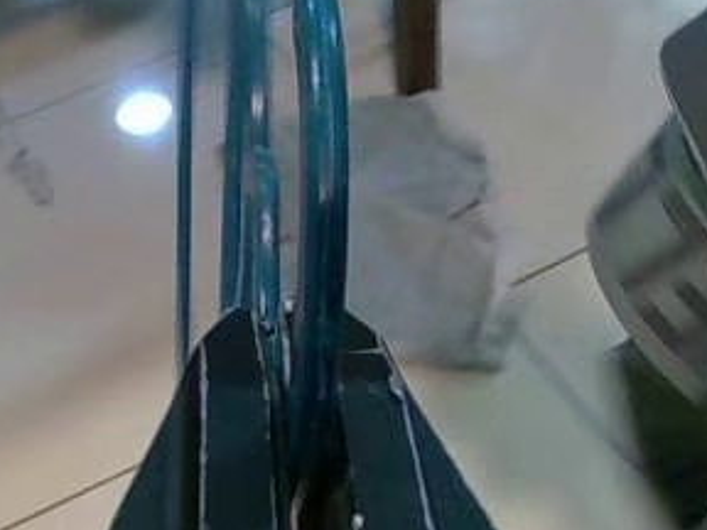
Measured from the camera, the spot at pixel (502, 202) is 116 cm away.
Between the spot at pixel (563, 469) and the spot at pixel (416, 209), the object deeper in the scene is the spot at pixel (416, 209).
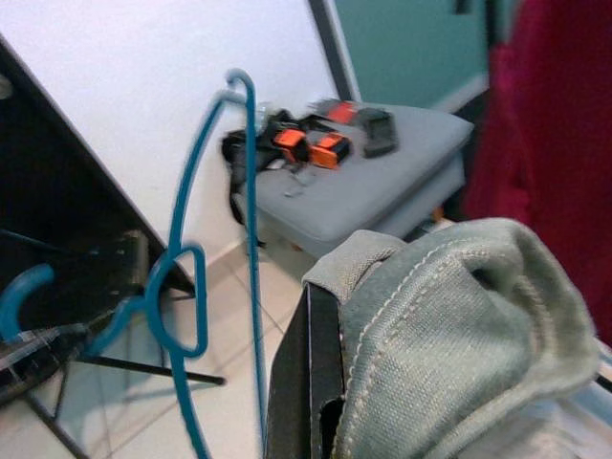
Measured from the camera, the spot at pixel (359, 160) is 101 cm away.
Between the spot at pixel (279, 124) and the spot at pixel (545, 346), the object deeper in the scene is the spot at pixel (279, 124).
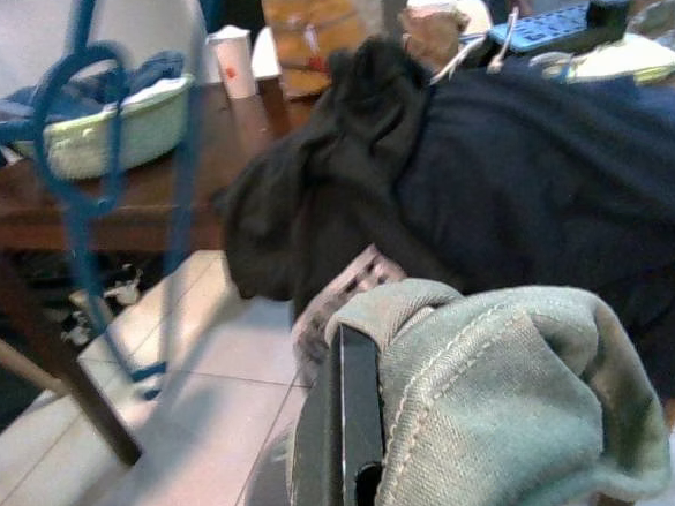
Measured from the camera, the spot at pixel (442, 488) is 7 cm away.
Between the spot at pixel (501, 140) and the spot at pixel (91, 167), the object deeper in the scene is the spot at pixel (91, 167).
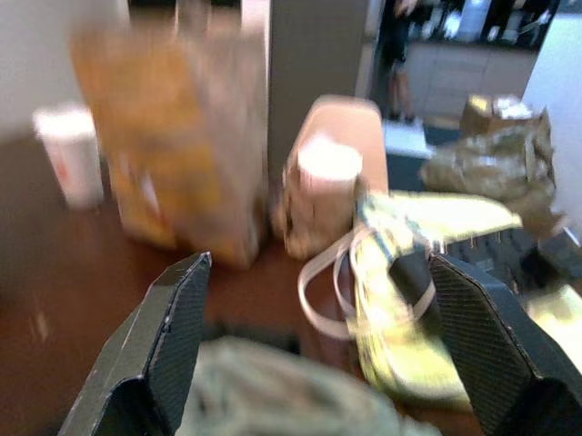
Measured from the camera, the spot at pixel (336, 343) is 35 cm away.
Between the spot at pixel (506, 405) and the spot at pixel (165, 216), the object deeper in the scene is the spot at pixel (165, 216).
